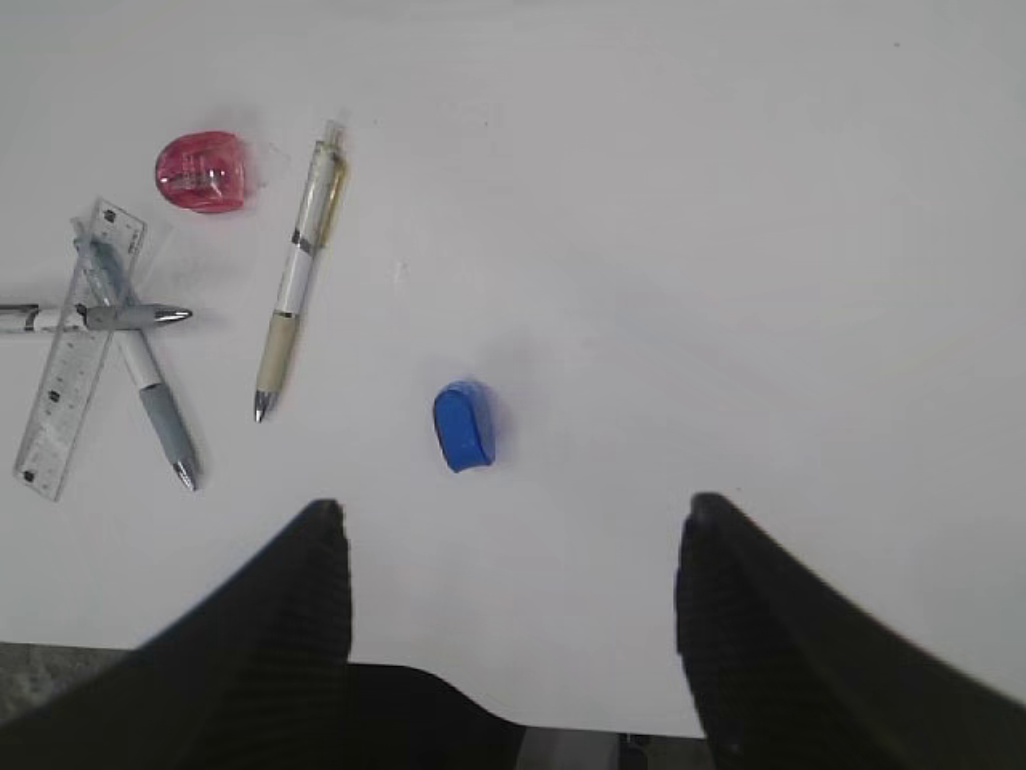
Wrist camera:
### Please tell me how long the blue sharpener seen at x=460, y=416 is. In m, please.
0.037 m.

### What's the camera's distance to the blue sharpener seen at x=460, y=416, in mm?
339 mm.

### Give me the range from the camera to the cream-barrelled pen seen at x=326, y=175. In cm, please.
37.6 cm.

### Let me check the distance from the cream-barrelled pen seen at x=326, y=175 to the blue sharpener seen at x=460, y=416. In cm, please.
13.5 cm.

